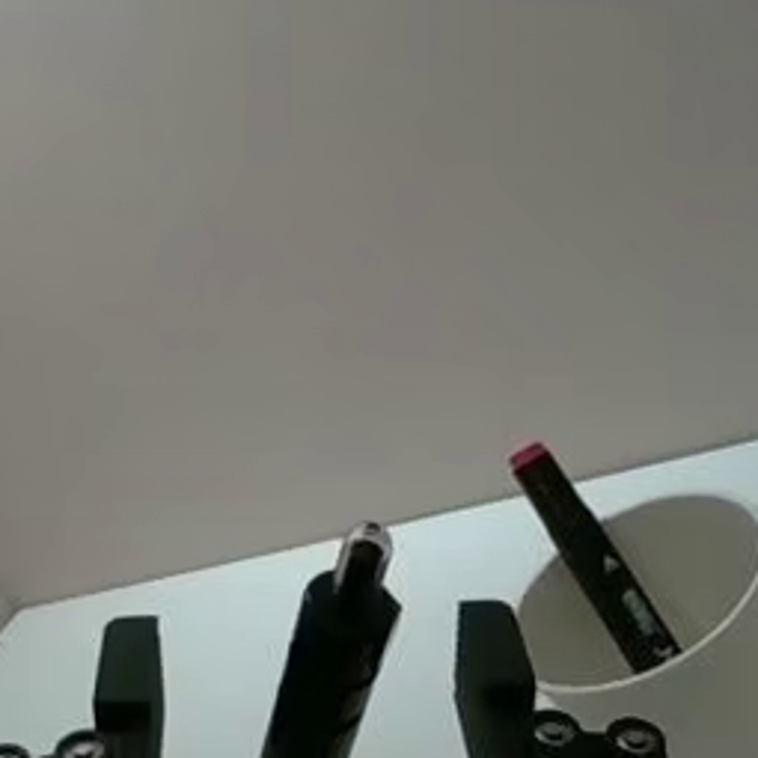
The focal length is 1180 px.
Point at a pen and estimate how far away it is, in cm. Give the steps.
Location: (316, 708)
Edges: (276, 698), (362, 723)
Span in pixels = sqrt((362 - 276)^2 + (723 - 698)^2) = 90 px
Real span ≈ 1.2 cm
Distance from the camera = focal length * real span / span in pixels = 1180 * 1.2 / 90 = 15.7 cm
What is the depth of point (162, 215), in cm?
69.8
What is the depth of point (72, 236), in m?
0.74
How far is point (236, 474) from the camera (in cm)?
79.8
